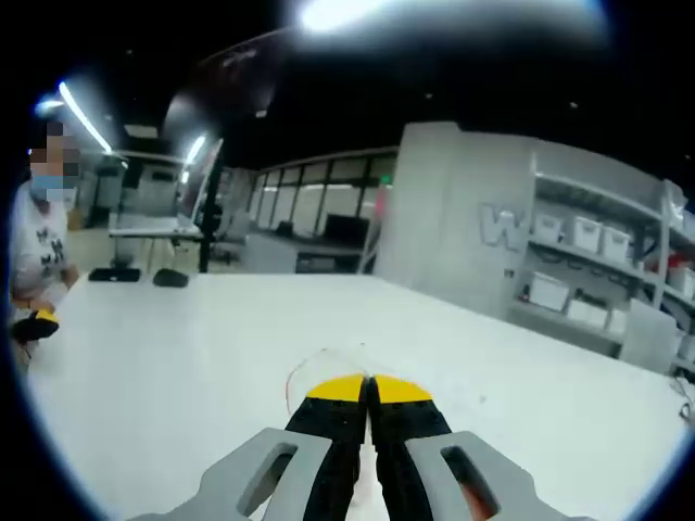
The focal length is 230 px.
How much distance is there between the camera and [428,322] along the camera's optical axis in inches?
23.91

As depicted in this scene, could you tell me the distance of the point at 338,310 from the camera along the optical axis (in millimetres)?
561

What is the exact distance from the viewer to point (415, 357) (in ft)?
1.279

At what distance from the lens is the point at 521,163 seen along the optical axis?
248.6 centimetres

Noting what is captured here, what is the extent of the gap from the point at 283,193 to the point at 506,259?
486.0 centimetres

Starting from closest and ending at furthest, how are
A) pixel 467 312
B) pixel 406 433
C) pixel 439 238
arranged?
pixel 406 433 → pixel 467 312 → pixel 439 238

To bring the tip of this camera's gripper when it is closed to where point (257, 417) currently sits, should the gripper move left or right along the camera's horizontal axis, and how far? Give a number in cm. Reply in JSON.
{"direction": "left", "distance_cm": 11.4}

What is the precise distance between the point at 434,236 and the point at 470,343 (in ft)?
10.013

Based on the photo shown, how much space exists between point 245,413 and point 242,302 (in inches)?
12.88

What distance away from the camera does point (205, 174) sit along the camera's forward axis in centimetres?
49.6

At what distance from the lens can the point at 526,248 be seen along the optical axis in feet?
8.133

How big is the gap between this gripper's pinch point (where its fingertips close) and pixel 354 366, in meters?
0.217

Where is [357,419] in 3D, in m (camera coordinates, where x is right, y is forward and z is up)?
(-0.001, 0.074, -0.057)

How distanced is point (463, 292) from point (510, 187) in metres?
1.695

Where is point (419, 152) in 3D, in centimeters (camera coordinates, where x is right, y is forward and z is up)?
(102.5, 346.6, 197.4)

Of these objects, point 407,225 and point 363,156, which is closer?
point 407,225

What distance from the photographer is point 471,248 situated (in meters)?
2.973

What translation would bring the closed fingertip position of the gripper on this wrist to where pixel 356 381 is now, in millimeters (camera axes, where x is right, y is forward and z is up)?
(-13, -24, -1)

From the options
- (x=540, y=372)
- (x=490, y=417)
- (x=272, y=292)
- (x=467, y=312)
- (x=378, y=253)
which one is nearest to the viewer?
(x=490, y=417)

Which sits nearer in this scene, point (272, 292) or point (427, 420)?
point (427, 420)

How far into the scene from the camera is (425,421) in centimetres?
6.8

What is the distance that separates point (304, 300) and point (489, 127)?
3889mm

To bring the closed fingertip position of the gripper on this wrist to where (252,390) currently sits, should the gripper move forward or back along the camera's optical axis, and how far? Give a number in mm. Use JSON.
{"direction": "forward", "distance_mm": 91}

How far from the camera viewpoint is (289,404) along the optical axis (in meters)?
0.215

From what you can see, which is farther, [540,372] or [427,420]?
[540,372]

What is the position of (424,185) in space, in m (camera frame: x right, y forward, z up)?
(1.042, 3.439, 1.345)

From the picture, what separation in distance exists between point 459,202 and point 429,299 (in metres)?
2.717
